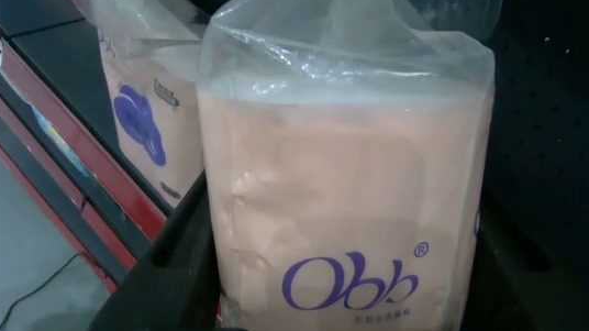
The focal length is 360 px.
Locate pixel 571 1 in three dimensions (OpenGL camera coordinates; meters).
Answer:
(0.241, 0.142, -0.304)

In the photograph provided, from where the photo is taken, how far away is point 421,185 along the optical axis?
0.075m

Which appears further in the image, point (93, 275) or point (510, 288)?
point (93, 275)

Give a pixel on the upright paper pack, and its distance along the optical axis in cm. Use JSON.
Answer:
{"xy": [341, 164], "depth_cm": 7.2}

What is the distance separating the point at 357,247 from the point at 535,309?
3.7cm

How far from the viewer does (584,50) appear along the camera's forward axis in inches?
12.40

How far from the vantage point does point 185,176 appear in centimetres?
34.9

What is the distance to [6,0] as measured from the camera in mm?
582

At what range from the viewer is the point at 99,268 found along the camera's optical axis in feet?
3.788

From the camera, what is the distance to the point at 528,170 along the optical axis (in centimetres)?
40.1

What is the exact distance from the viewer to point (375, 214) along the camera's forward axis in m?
0.076

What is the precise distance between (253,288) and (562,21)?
1.233 feet

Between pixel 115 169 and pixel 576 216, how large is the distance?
535mm

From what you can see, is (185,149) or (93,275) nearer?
(185,149)

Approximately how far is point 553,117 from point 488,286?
35.7 cm

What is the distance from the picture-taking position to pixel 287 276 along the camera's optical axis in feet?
0.264

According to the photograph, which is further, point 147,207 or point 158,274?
point 147,207

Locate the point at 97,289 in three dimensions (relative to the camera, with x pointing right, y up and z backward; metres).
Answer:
(-0.646, -0.409, -1.192)
